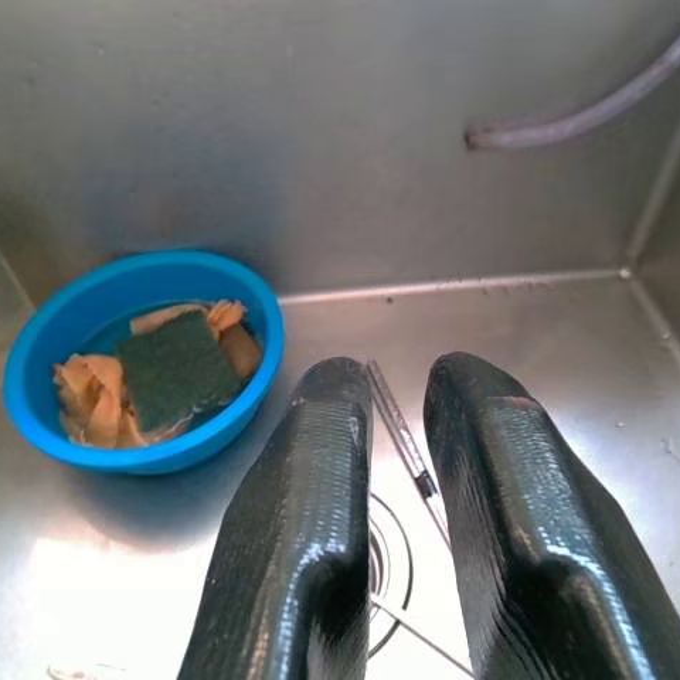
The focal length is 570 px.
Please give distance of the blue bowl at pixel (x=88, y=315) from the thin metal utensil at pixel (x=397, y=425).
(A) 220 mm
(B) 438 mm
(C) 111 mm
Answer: A
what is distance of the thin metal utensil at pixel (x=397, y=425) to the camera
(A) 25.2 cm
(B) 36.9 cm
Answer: B
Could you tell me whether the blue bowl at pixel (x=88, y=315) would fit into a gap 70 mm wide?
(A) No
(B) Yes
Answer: A
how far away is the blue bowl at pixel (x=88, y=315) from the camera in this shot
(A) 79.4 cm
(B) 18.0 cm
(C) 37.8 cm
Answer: C
